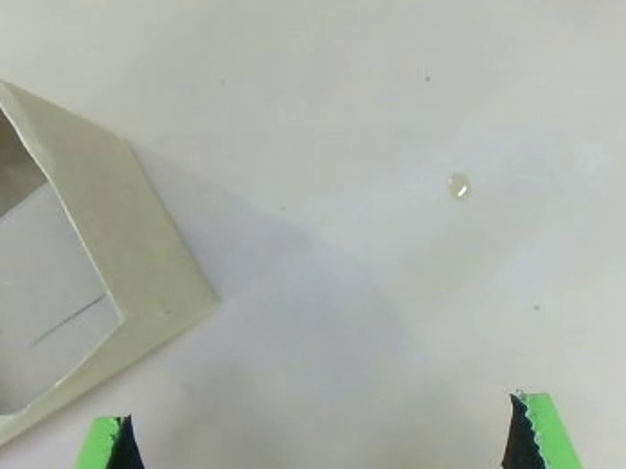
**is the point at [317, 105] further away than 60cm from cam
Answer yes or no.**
No.

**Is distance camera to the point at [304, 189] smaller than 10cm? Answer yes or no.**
No.

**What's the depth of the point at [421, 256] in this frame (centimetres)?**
23.6

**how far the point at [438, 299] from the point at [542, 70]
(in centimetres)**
9.7

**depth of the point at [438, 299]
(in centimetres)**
23.3

